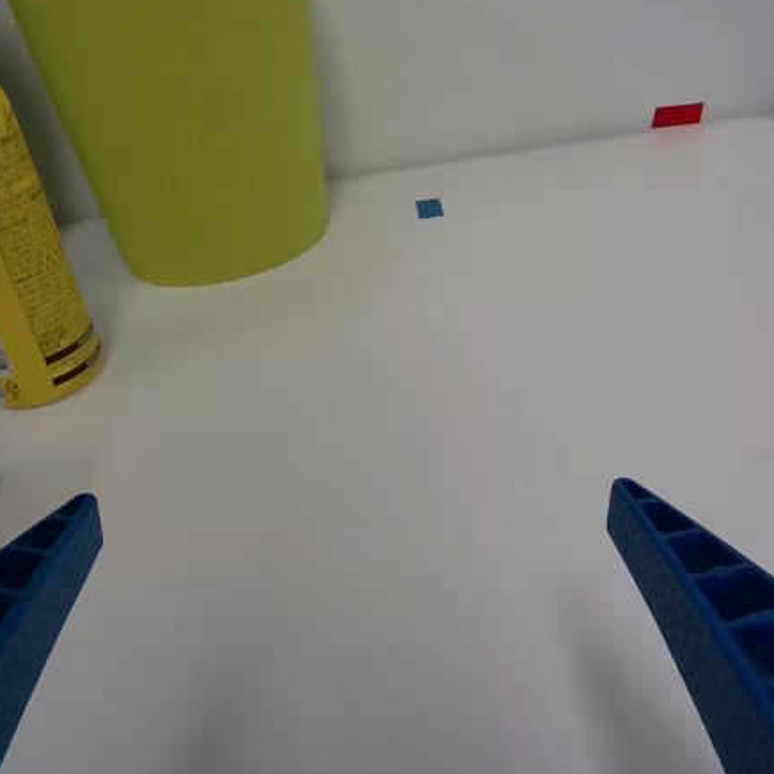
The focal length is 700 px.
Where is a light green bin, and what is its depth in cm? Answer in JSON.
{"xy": [181, 80], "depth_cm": 40.0}
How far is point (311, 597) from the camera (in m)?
0.24
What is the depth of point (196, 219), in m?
0.45
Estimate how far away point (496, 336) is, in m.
0.37
